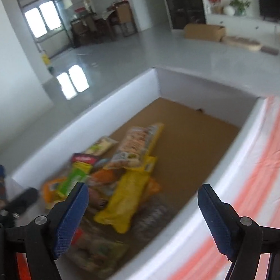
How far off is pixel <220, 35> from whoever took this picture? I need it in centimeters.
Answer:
206.6
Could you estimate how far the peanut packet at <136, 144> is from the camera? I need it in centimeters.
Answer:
35.0
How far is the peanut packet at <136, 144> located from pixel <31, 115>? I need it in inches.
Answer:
72.6
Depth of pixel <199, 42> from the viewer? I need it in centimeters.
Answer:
229.4
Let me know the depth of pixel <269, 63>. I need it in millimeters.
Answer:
1531
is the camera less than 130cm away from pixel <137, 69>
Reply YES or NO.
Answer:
NO
